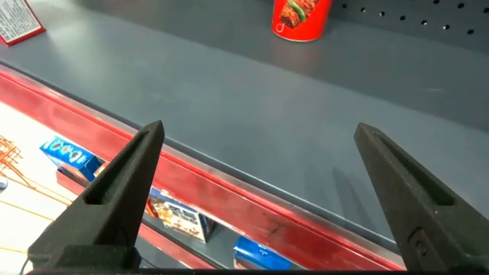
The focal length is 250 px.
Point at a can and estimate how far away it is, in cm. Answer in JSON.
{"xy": [299, 18], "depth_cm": 24.0}
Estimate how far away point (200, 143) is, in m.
0.181
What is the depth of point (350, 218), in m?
0.148
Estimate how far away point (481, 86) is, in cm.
21.2
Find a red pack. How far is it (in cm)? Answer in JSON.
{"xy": [21, 26], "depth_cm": 25.6}
